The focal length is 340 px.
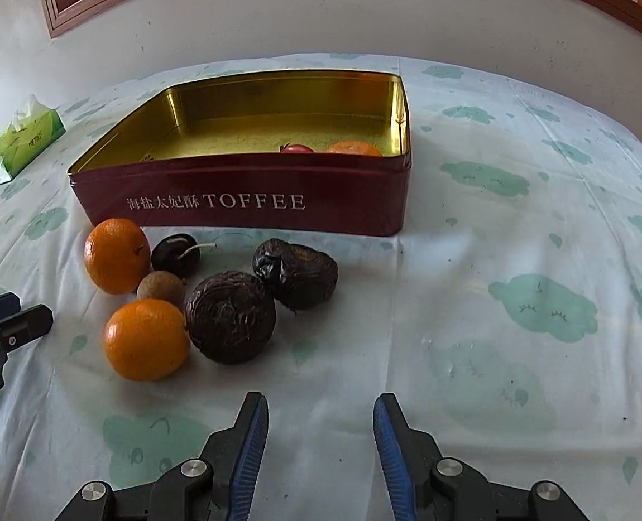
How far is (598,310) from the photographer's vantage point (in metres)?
0.153

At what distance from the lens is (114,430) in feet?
0.393

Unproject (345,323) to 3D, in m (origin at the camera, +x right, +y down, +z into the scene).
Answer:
(0.011, 0.029, 0.155)

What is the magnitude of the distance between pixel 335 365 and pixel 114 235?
0.428 feet

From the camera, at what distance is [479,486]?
59mm

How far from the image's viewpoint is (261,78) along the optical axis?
0.302m

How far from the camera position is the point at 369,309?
0.525 feet

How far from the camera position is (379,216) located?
0.186 meters

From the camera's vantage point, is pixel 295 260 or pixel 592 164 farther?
pixel 592 164

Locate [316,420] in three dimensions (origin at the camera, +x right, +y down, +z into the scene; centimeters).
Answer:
(-0.2, 6.2, 12.4)

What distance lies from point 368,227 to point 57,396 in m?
0.195

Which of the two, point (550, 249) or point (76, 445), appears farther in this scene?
point (550, 249)

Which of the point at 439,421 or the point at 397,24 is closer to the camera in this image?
the point at 439,421

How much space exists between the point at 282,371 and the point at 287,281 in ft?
0.126

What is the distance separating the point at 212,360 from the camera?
14.4 cm

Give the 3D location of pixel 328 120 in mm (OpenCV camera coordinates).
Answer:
(7, -135, 311)

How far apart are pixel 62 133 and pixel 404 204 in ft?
1.873

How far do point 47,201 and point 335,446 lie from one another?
36.1 centimetres

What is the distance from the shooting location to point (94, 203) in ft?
0.682

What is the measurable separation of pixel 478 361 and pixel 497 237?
0.090 meters

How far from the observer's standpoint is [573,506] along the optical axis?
0.153 feet

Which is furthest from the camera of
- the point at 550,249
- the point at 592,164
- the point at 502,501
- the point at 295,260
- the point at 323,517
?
the point at 592,164

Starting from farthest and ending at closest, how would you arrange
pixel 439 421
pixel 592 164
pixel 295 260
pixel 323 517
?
1. pixel 592 164
2. pixel 295 260
3. pixel 439 421
4. pixel 323 517
